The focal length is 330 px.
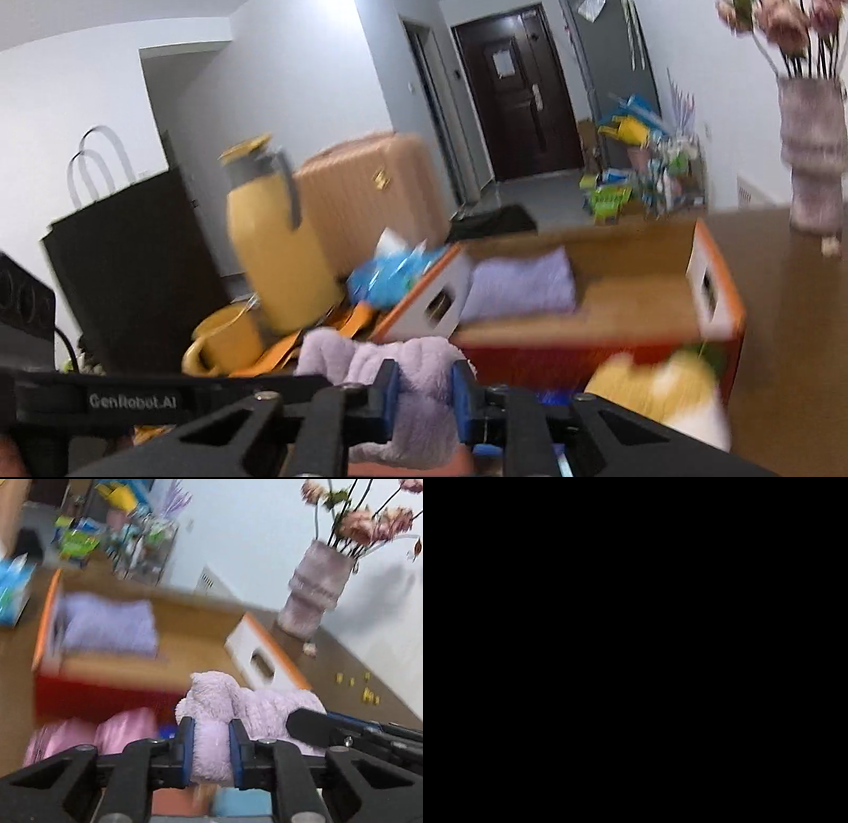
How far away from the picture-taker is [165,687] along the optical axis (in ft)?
1.009

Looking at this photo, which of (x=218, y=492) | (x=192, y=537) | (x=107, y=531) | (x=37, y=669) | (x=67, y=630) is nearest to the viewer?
(x=37, y=669)

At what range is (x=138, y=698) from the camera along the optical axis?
306 millimetres

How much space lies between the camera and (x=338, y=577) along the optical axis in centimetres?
72.3

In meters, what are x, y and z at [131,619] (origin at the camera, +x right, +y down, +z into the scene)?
(-0.117, -0.045, 0.474)

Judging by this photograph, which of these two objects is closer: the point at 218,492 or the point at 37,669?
the point at 37,669

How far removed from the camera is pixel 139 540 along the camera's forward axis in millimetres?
2070

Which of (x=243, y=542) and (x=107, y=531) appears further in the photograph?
(x=107, y=531)

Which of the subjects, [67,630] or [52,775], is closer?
[52,775]

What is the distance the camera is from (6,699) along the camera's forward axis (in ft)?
0.955

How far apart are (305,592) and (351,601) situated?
0.255m

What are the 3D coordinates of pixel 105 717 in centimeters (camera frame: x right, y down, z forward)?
(-10.5, 6.5, 31.0)

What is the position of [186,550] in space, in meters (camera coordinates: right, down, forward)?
(-0.158, -0.616, 1.962)

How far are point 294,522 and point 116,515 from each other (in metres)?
1.853

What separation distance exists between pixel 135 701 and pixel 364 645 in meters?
0.755

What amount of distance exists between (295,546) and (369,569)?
1.181 ft

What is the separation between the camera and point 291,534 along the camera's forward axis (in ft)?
3.877

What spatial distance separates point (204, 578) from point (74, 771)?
166.1cm

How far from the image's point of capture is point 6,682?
0.309 meters

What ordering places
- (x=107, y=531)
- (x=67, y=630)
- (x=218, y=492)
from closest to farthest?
(x=67, y=630), (x=218, y=492), (x=107, y=531)

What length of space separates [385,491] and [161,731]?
3.073 ft

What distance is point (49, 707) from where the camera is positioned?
0.283m

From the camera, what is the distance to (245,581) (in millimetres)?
1405
